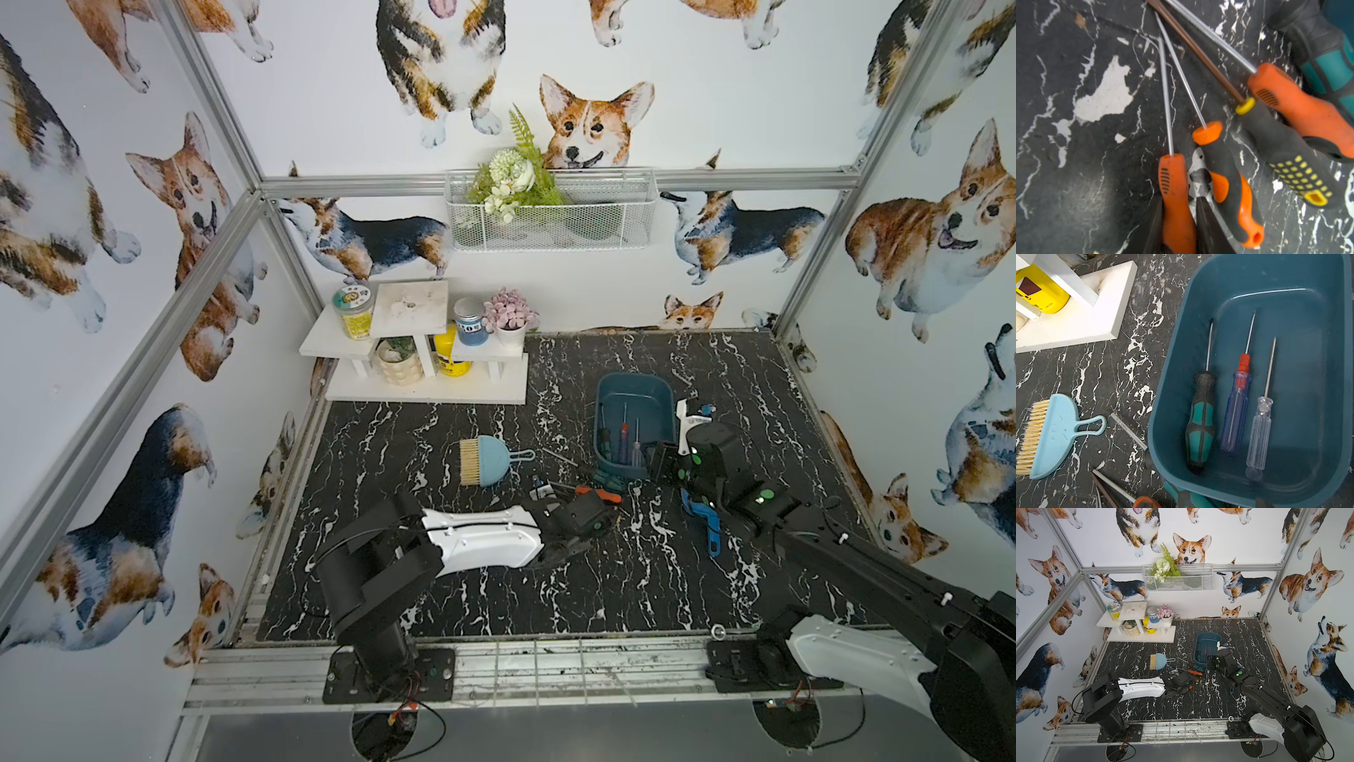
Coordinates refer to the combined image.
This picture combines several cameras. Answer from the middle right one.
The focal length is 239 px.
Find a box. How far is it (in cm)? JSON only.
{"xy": [1309, 282], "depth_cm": 28.1}
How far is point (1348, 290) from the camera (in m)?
0.20
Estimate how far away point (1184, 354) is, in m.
0.27
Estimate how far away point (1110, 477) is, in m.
0.30
